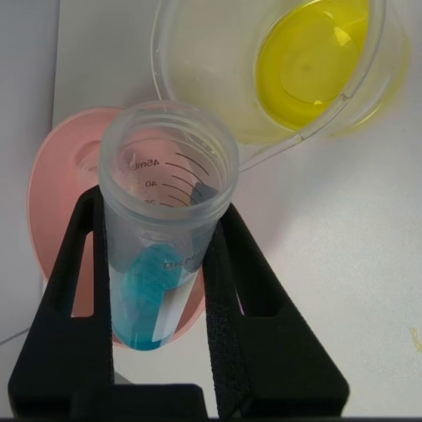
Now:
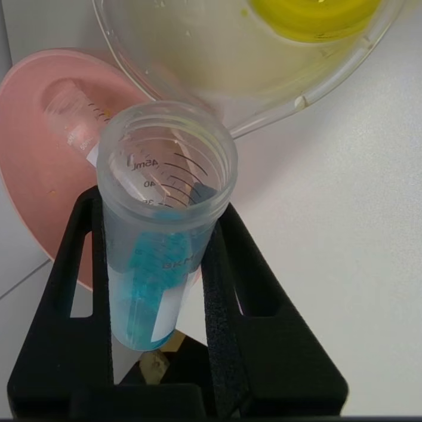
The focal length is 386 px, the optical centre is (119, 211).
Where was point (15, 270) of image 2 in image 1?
[10, 324]
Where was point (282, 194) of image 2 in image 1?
[277, 263]
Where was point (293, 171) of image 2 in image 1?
[287, 241]
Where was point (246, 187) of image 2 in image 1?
hidden
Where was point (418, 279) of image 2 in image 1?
[401, 352]
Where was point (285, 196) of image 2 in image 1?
[279, 265]
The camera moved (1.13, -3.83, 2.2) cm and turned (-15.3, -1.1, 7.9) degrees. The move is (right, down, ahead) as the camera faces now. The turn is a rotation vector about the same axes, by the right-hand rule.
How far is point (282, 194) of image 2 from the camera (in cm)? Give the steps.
Match in image 1: (277, 263)
Lens distortion: small
Without the rotation = (277, 263) rotated by (15.3, 1.1, -7.9) degrees = (286, 136)
Disparity in y = 136 - 194 = -58 px
Pixels from centre = 136 - 211 = -75 px
Depth = (focal length × move down - pixels from centre × move ahead) / disparity = (386 × (-3.83) - (-75) × 2.2) / (-58) = (-1478.38 - (-165)) / (-58) = -1313.38 / (-58) = 22.6 cm
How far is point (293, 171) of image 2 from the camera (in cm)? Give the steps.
Match in image 1: (287, 241)
Lens distortion: small
Without the rotation = (287, 241) rotated by (15.3, 1.1, -7.9) degrees = (295, 112)
Disparity in y = 112 - 171 = -59 px
Pixels from centre = 112 - 211 = -99 px
Depth = (focal length × move down - pixels from centre × move ahead) / disparity = (386 × (-3.83) - (-99) × 2.2) / (-59) = (-1478.38 - (-217.8)) / (-59) = -1260.58 / (-59) = 21.4 cm
